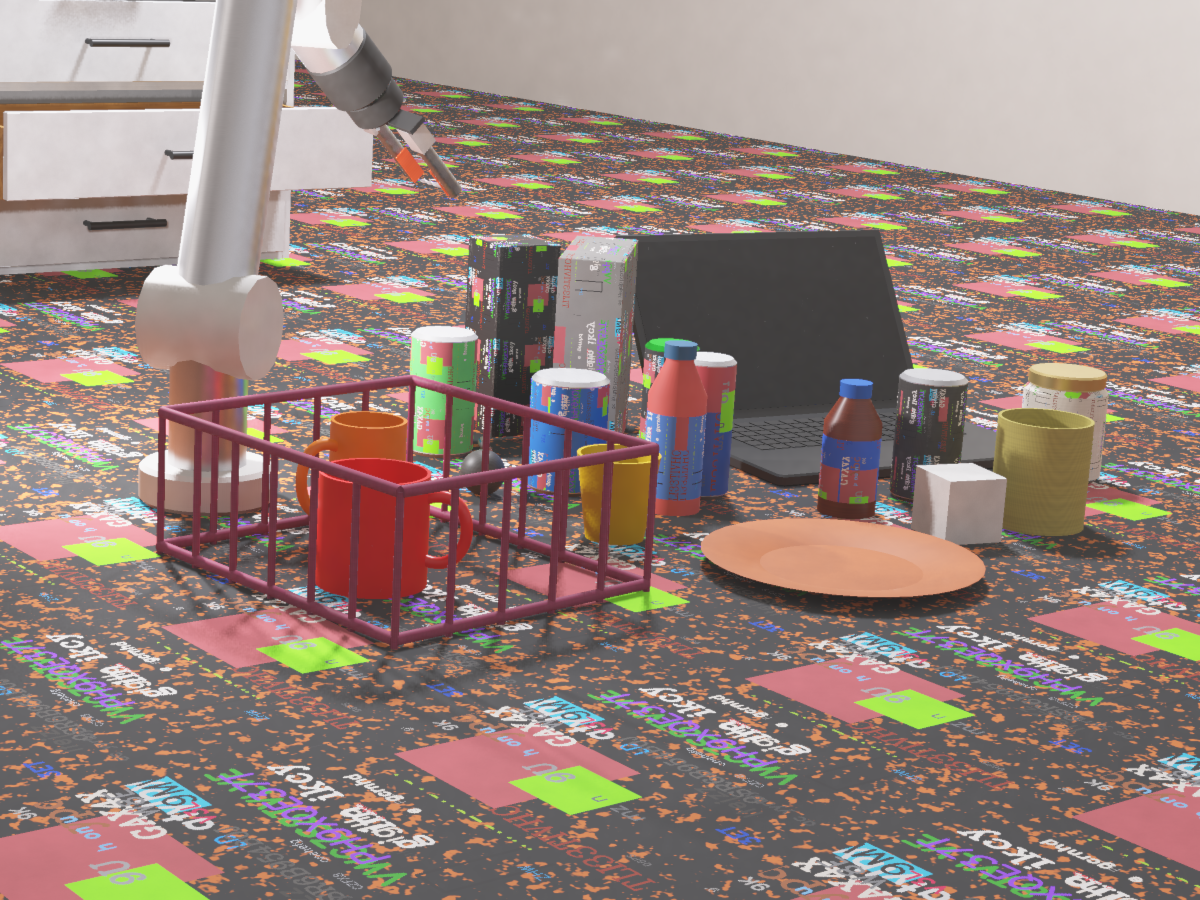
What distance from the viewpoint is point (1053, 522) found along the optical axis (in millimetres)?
2237

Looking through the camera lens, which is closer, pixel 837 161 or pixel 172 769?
pixel 172 769

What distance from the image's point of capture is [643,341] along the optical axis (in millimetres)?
2577

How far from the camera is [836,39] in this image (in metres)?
5.446

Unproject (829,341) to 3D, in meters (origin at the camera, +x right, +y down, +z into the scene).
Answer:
(0.255, -0.121, 2.691)

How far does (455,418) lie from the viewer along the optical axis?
2389mm

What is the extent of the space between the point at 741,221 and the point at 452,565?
2497mm

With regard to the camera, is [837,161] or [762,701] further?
[837,161]

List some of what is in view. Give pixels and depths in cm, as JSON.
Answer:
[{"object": "box", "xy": [598, 314], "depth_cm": 240.2}, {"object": "plate", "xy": [843, 557], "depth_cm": 211.0}]

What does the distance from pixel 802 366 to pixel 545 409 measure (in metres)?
0.489

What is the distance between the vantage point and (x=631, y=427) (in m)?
2.585

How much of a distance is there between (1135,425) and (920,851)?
4.469 ft

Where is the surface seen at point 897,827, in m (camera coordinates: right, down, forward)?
(0.186, 0.236, 1.514)

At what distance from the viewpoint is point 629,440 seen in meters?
1.975

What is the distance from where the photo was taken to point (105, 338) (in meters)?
2.892

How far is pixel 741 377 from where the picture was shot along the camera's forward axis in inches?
103.18

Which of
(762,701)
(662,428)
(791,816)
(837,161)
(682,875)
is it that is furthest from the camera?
(837,161)

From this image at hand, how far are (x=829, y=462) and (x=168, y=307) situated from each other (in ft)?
2.043
